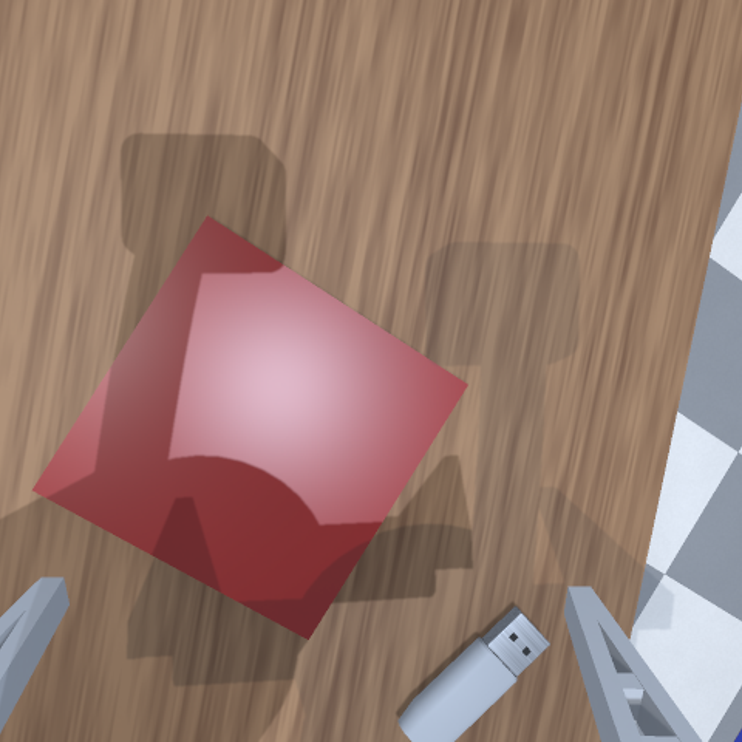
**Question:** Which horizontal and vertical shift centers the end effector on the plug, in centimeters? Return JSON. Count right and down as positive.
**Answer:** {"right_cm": 3.3, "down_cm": 6.5}

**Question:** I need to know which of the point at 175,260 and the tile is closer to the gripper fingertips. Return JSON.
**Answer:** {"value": "tile"}

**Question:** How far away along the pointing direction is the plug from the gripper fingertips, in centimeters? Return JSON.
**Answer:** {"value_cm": 4.3}

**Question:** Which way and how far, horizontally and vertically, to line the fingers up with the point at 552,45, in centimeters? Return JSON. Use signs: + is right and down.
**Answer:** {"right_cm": 5.1, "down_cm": -7.8}

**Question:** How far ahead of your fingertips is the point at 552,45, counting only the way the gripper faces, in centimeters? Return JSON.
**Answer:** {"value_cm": 10.7}

